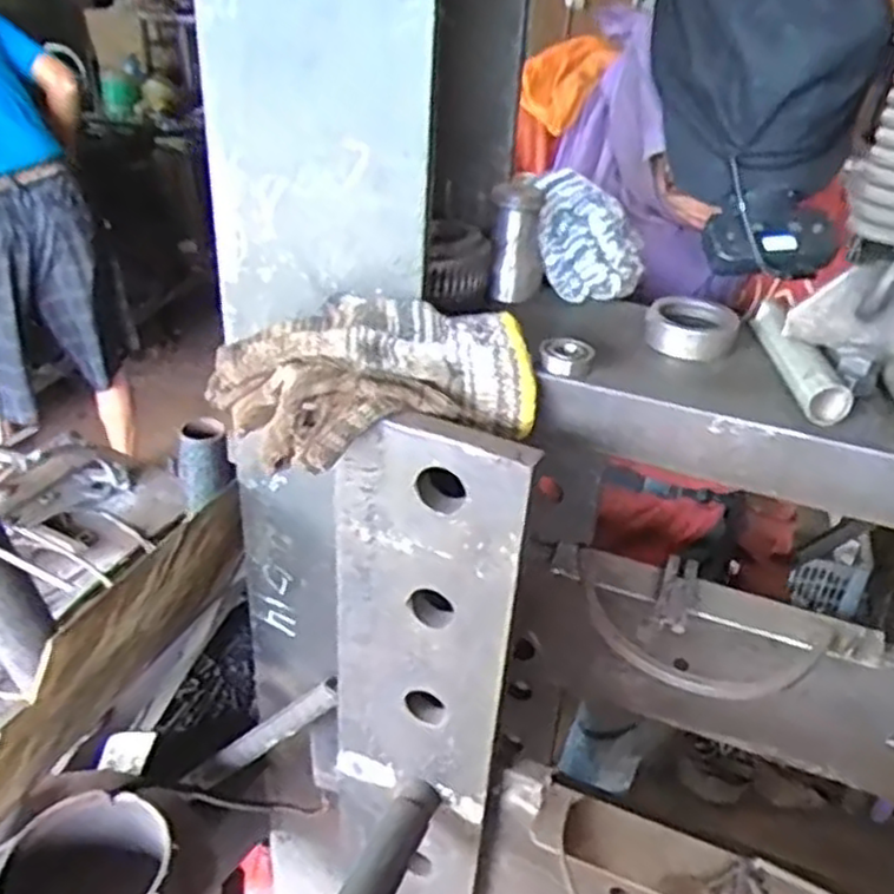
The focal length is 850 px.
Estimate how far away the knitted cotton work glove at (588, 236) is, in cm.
67.1
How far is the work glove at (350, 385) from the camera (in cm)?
54.2
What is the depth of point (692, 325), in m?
0.570
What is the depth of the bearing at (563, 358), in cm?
54.9
